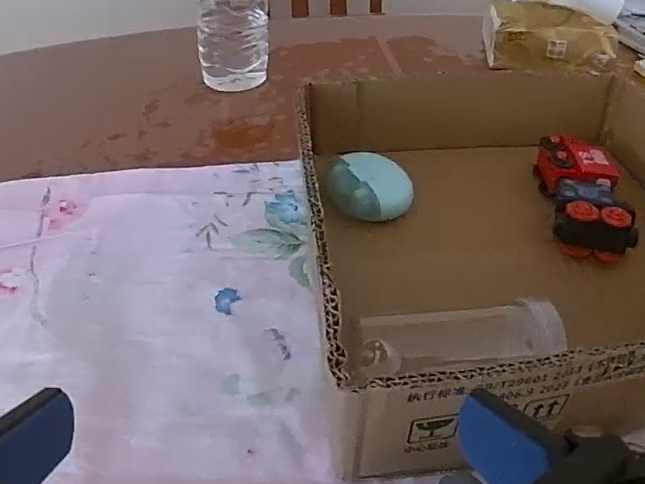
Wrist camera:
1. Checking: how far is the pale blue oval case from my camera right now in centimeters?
roughly 35.0 centimetres
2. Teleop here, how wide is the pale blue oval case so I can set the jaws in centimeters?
roughly 5.6 centimetres
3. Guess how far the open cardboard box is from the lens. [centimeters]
roughly 21.7 centimetres
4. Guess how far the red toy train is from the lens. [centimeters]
roughly 35.2 centimetres
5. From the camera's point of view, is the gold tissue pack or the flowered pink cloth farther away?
the gold tissue pack
